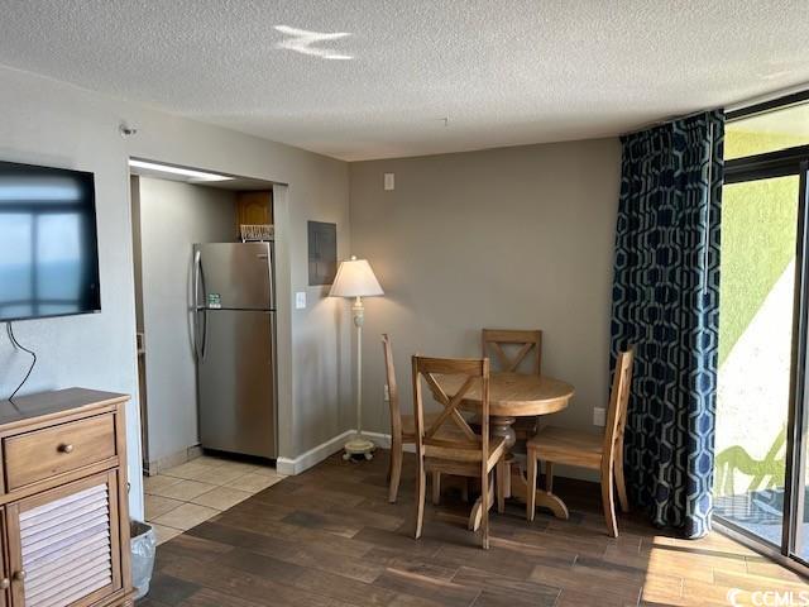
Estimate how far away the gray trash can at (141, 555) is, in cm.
260.0
